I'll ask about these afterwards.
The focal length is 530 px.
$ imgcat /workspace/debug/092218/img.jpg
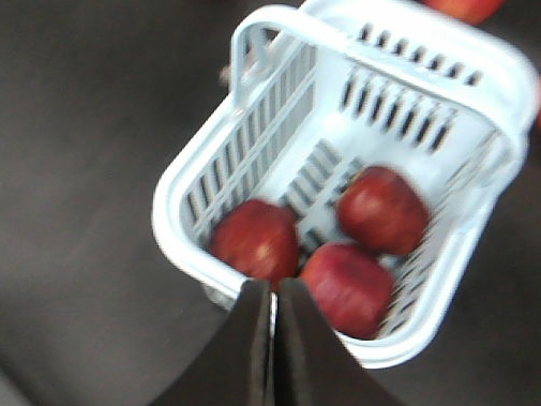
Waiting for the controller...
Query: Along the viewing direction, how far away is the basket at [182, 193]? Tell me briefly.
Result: Looks like 359 millimeters.
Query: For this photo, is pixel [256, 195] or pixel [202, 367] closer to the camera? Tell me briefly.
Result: It looks like pixel [202, 367] is nearer.
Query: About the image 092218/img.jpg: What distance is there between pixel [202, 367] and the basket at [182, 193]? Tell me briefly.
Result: 285 millimeters
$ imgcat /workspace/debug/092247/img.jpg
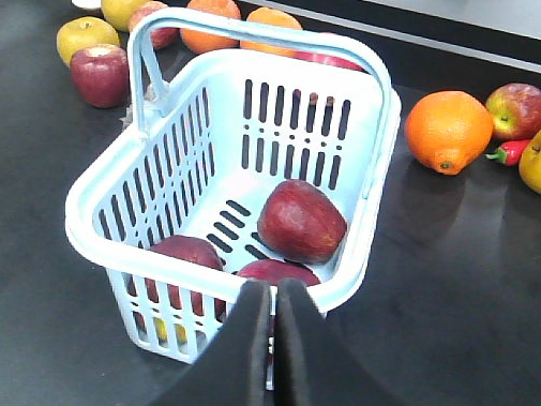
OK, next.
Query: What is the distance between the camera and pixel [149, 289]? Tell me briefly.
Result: Depth: 377 millimeters.
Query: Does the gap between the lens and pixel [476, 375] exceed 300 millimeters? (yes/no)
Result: yes
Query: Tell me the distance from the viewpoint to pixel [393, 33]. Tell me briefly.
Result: I'd say 751 millimeters.
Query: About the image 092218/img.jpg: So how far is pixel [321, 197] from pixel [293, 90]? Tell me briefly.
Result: About 112 millimeters apart.
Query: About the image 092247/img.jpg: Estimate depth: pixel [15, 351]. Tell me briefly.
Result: The camera is 431 millimeters from pixel [15, 351].
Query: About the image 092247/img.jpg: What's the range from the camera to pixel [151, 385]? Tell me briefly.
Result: I'd say 416 millimeters.
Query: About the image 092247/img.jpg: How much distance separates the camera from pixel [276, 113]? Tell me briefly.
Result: The depth is 538 millimeters.
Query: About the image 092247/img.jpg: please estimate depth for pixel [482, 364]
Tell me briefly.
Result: Estimated at 444 millimeters.
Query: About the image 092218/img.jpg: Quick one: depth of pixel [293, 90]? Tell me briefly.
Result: About 471 millimeters.
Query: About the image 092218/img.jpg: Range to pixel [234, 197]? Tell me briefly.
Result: I'd say 459 millimeters.
